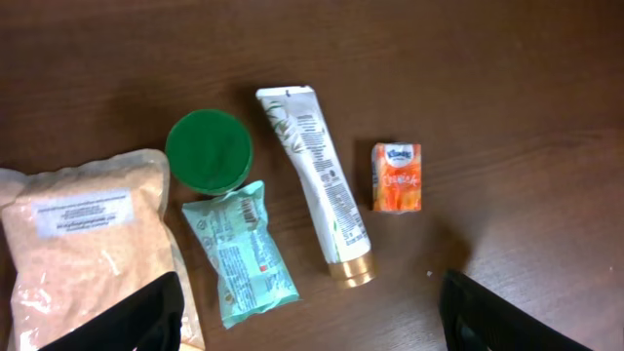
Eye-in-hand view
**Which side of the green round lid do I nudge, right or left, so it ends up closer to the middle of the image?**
left

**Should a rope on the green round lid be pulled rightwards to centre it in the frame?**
yes

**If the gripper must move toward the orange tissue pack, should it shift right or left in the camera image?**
right

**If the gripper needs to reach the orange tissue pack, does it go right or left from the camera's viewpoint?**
right

